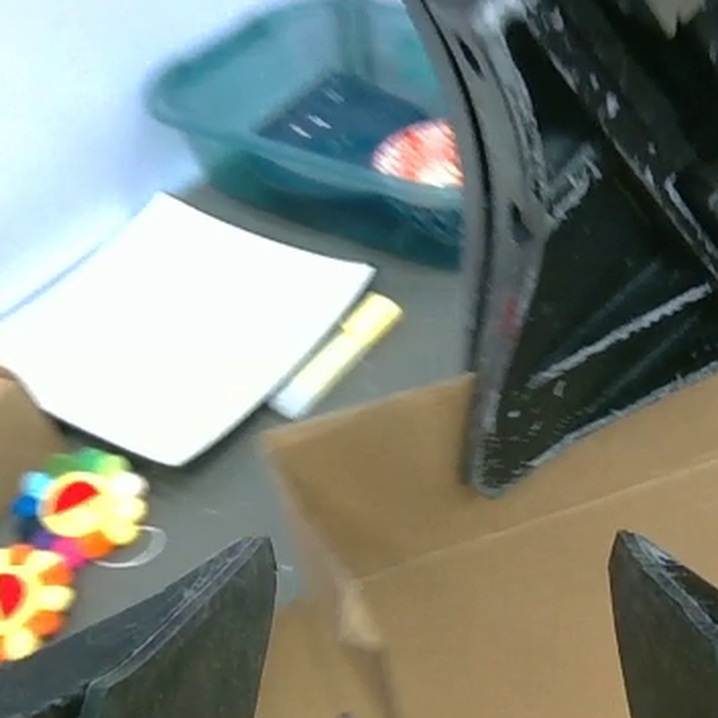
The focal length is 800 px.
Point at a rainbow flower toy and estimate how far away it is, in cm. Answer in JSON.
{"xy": [82, 507], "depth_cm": 45.1}
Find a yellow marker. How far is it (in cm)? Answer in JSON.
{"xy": [371, 320], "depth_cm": 54.6}
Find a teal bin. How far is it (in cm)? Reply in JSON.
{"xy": [285, 106], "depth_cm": 72.7}
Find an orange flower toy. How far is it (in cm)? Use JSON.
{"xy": [5, 605], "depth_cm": 41.1}
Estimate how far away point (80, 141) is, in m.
0.64
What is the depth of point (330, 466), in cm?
18.9
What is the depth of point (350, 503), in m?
0.20
